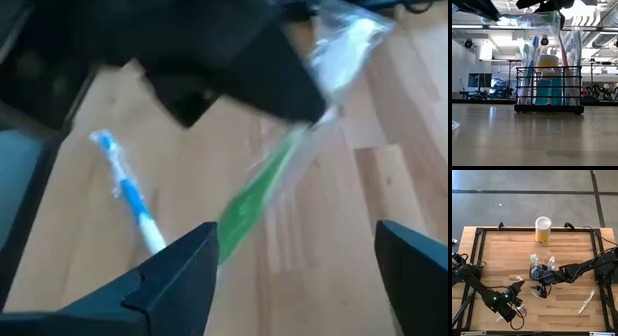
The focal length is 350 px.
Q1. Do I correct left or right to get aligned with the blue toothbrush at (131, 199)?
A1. Left

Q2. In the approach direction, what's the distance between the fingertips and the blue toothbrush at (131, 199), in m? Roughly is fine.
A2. 0.20 metres

